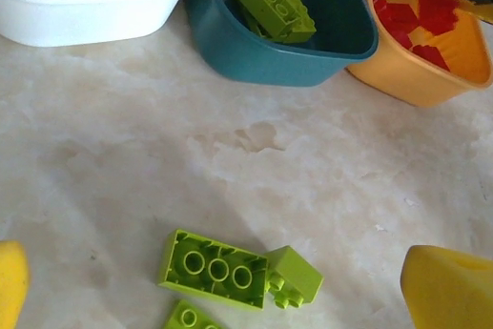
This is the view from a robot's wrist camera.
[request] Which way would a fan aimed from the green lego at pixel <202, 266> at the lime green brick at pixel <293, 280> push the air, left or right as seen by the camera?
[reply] Right.
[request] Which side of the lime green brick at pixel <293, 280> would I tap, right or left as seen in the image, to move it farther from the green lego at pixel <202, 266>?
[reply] Left.
